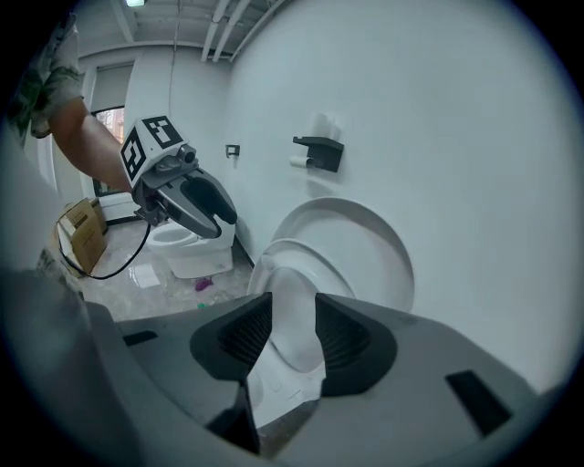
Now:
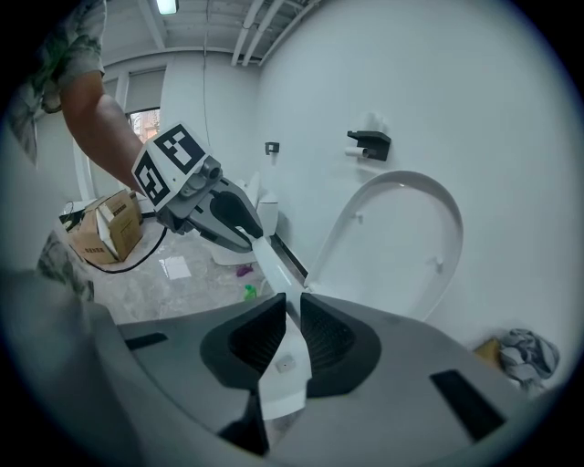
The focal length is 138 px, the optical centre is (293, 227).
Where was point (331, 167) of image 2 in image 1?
[283, 176]
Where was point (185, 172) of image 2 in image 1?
moved
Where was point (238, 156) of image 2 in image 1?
[204, 157]
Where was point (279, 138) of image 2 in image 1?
[240, 140]
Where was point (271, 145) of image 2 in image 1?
[232, 147]
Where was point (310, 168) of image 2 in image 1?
[265, 175]
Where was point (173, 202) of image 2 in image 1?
moved
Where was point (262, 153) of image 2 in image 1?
[223, 156]
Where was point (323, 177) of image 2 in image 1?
[276, 187]
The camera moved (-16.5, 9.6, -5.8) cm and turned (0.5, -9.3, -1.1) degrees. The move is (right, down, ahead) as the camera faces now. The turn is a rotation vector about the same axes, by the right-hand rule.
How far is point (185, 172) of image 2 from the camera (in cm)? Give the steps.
Same point in image 1: it moved, so can't triangulate
Depth by eye ≈ 12.8 cm
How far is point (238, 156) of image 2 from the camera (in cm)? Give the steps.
Same point in image 1: (204, 157)
Lens distortion: too large to triangulate
Depth by eye ≈ 225.0 cm
